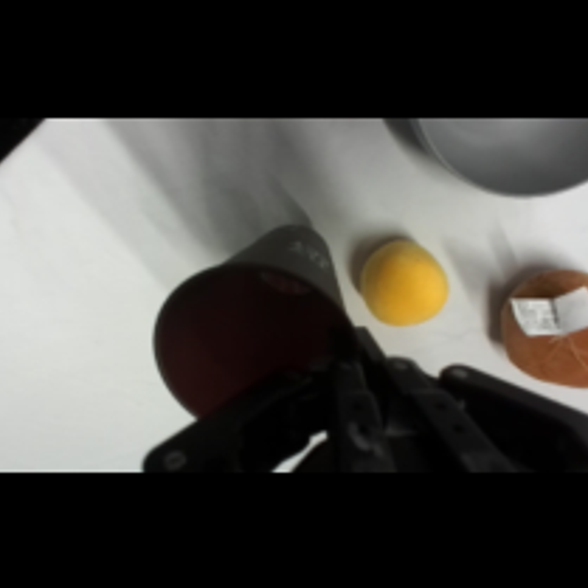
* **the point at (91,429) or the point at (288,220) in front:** The point at (288,220)
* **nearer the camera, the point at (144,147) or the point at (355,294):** The point at (144,147)
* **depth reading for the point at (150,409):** 0.349m
